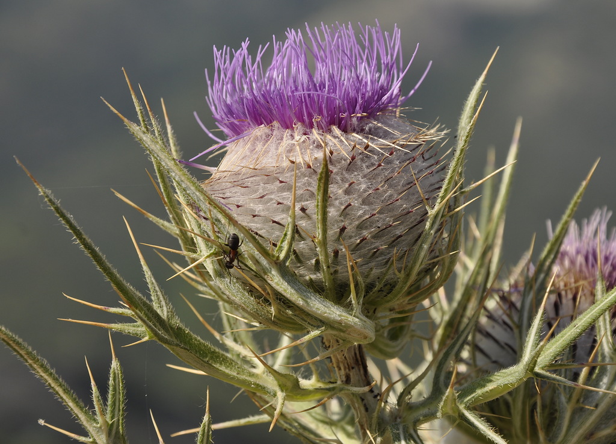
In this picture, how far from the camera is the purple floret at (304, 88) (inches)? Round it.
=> Its depth is about 6 inches.
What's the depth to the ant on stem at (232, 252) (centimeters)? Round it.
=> Roughly 14 centimeters.
